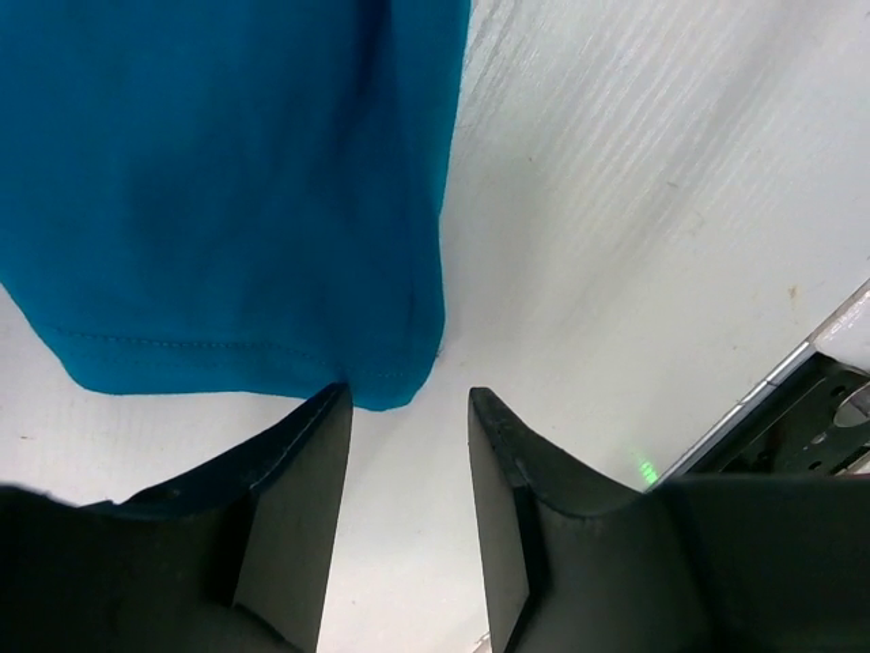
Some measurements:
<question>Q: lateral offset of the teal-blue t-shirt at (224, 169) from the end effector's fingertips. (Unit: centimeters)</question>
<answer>Probably 3.8 centimeters left.</answer>
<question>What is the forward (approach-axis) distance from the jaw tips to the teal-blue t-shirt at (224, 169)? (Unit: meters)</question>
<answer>About 0.016 meters, forward only.</answer>
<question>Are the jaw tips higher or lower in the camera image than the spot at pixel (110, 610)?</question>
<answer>The jaw tips are higher in the camera image.</answer>
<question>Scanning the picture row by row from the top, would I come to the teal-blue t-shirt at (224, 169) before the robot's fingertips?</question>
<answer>Yes.</answer>
